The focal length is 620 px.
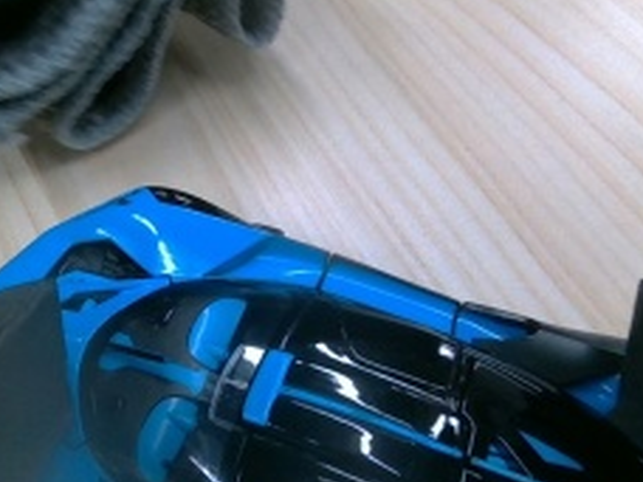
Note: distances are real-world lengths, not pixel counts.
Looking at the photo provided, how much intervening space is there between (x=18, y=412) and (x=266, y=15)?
11.9 cm

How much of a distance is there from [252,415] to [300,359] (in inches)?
0.46

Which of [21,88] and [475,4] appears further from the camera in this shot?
[475,4]

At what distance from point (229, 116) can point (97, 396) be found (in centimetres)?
9.2

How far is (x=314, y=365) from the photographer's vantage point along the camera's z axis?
9.6 centimetres

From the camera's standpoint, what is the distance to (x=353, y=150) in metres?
0.157

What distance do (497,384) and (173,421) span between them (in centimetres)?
5.0

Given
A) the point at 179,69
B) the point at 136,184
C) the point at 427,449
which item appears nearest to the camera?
the point at 427,449

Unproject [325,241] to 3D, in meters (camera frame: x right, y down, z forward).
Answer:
(0.001, 0.000, 0.143)

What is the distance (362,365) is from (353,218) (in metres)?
0.056

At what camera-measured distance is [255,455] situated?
8.8cm

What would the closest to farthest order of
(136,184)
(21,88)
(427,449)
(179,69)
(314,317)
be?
(427,449) < (314,317) < (21,88) < (136,184) < (179,69)

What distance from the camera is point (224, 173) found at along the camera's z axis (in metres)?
0.151

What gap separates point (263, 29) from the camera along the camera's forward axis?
161 millimetres

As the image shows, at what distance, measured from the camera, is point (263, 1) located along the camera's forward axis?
0.503 feet

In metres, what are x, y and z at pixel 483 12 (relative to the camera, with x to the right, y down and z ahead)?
(0.048, -0.067, 0.187)

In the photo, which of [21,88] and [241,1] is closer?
[21,88]

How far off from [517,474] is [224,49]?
136mm

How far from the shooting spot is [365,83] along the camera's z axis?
0.557 ft

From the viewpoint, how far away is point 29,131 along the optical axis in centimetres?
15.5

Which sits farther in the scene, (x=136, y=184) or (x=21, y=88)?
(x=136, y=184)

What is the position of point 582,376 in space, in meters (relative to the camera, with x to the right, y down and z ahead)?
(0.037, 0.019, 0.087)

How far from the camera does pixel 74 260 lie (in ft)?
0.334
